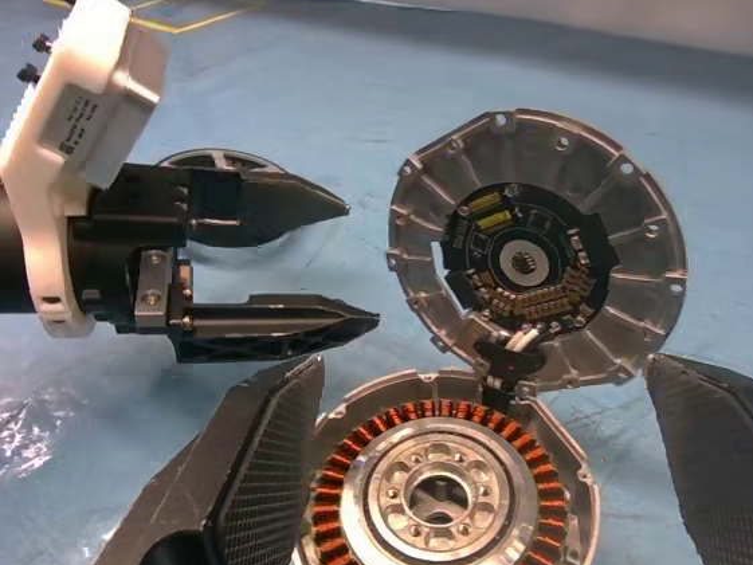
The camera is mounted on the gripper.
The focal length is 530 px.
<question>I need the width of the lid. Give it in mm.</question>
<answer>90 mm</answer>
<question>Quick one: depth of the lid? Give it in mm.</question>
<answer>160 mm</answer>
